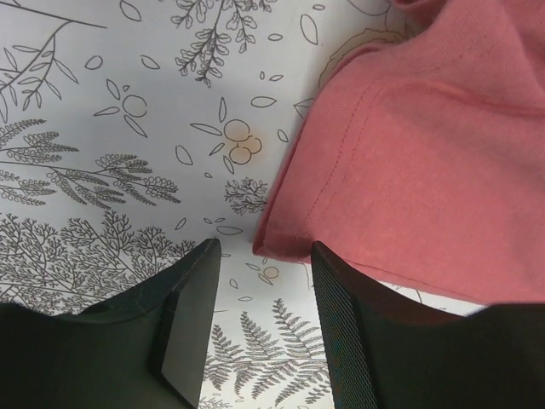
what depth is the spot at pixel (505, 267) at
Answer:
Along the camera's viewing axis, the spot at pixel (505, 267) is 177mm out.
Could you estimate how far the spot at pixel (124, 48) is from the camera?
Answer:
The distance from the camera to the spot at pixel (124, 48) is 107mm.
Which is closest to the camera between the spot at pixel (358, 322) and the spot at pixel (389, 259)?
Answer:
When the spot at pixel (358, 322) and the spot at pixel (389, 259) are compared by distance to the camera, the closer is the spot at pixel (358, 322).
How far would I have to move to get from the spot at pixel (289, 286) to the spot at pixel (173, 220) in a straight line?
Answer:
The vector from the spot at pixel (289, 286) to the spot at pixel (173, 220) has a length of 67mm.
Check which of the spot at pixel (289, 286) and the spot at pixel (173, 220) is farther from the camera.
Answer:
Of the spot at pixel (289, 286) and the spot at pixel (173, 220), the one sitting further away is the spot at pixel (289, 286).
In this photo, does the spot at pixel (347, 236) lie less than 100mm from the point the shot was taken from?
Answer:
No
